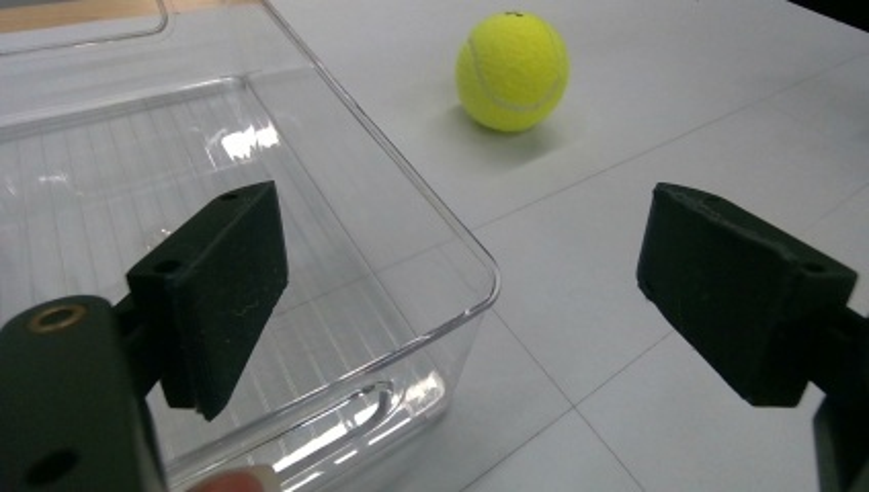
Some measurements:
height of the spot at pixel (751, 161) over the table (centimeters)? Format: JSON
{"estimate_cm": 0.0}

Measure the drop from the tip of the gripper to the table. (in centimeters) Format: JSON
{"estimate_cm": 8.3}

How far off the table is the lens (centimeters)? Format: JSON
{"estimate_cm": 16.1}

